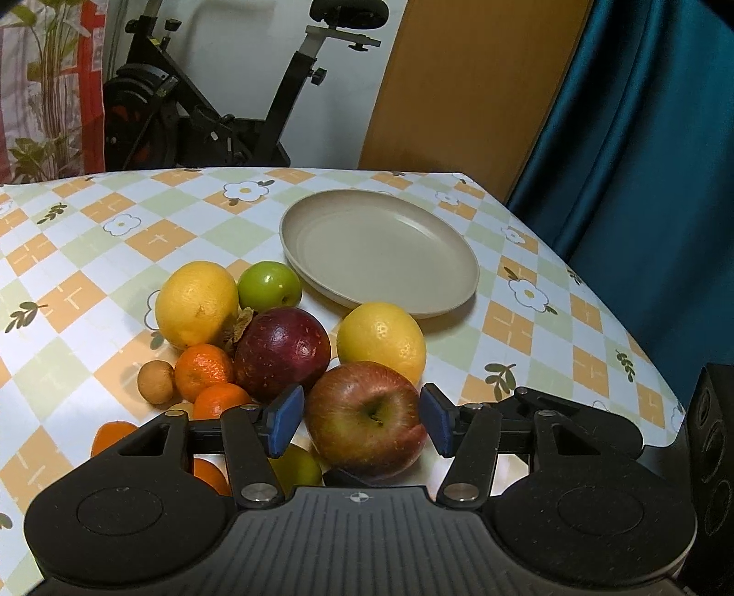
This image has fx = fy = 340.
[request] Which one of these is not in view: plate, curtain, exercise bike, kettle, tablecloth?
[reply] Kettle
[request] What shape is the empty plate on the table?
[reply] Round
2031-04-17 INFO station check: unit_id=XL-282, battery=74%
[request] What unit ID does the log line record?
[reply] The log line records the unit ID XL-282.
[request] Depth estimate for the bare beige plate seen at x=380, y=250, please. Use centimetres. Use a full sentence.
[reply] The distance between the lens and the bare beige plate seen at x=380, y=250 is 33.9 centimetres.
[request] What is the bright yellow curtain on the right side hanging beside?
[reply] The curtain on the right is teal, not yellow, and it hangs beside the table.
